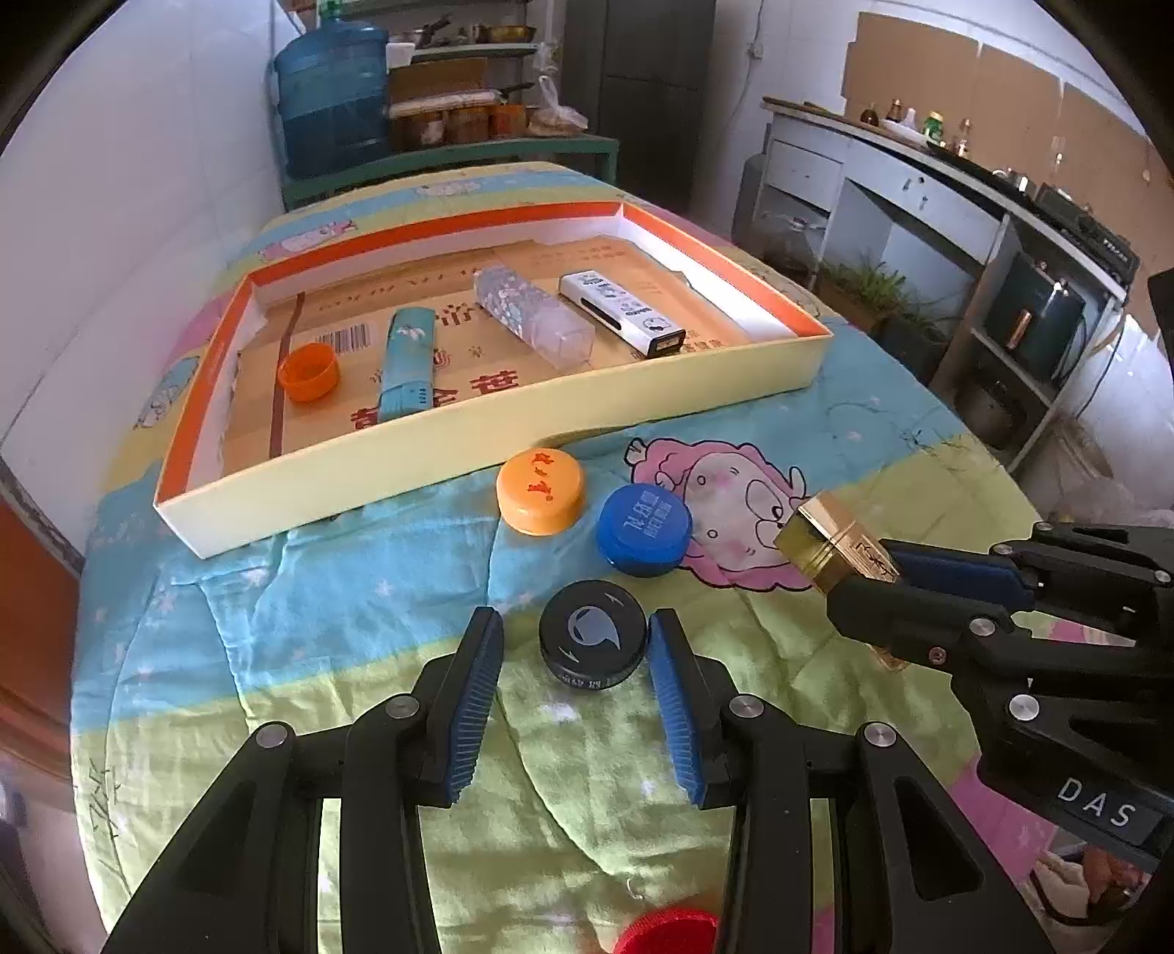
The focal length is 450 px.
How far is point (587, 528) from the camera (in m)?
0.151
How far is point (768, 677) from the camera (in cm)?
12.0
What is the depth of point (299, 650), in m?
0.115
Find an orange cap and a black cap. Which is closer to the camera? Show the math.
Orange cap: at (540, 485), depth ≈ 14.7 cm
Black cap: at (593, 627), depth ≈ 11.8 cm
Comparison: 11.8 < 14.7
Closer: black cap
